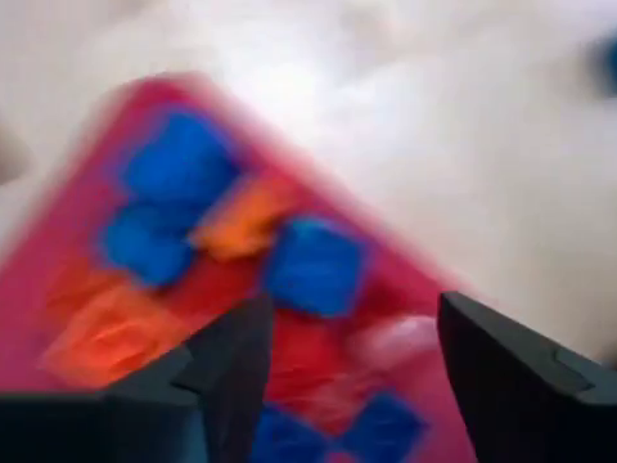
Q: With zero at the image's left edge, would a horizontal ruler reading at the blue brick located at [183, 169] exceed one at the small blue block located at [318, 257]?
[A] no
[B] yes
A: A
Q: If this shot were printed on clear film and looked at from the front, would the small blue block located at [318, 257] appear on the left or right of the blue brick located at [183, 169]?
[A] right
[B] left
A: A
